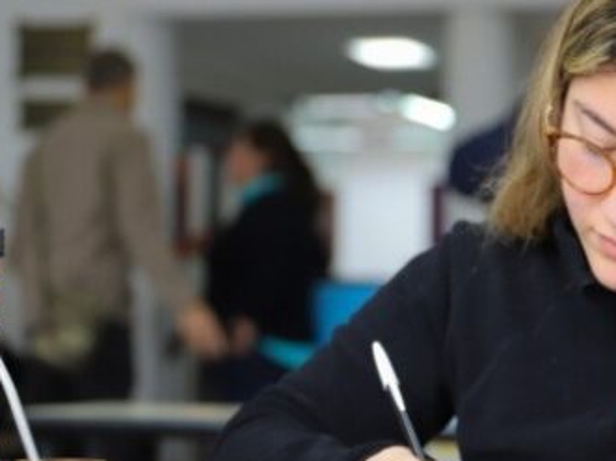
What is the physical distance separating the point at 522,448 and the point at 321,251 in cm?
495

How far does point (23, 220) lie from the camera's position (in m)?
6.36

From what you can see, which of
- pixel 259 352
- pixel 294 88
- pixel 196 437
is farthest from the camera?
pixel 294 88

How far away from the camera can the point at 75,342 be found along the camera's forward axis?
641 centimetres

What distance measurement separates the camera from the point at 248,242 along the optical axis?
21.1ft

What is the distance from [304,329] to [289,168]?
0.56 metres

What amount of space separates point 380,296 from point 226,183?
1123 cm

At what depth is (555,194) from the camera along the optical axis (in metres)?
1.73

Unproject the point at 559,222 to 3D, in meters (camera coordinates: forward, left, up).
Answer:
(1.73, -0.23, 0.01)

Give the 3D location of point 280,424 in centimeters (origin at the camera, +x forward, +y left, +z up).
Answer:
(164, 2, -17)

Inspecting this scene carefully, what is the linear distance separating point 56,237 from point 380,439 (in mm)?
4601

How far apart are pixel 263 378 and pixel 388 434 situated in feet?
14.2

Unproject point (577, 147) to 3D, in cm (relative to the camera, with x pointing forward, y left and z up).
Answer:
(153, -22, 7)

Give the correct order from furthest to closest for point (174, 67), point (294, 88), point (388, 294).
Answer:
point (294, 88)
point (174, 67)
point (388, 294)

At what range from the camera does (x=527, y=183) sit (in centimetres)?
174

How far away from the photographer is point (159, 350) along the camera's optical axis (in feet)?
28.9

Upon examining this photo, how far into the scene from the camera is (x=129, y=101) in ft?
20.5

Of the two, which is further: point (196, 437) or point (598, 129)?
point (196, 437)

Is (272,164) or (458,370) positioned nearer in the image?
(458,370)

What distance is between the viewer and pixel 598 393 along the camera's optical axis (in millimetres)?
1630

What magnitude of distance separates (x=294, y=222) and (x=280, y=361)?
67 cm

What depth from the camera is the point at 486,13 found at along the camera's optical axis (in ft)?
26.5

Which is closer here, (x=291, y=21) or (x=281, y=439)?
(x=281, y=439)
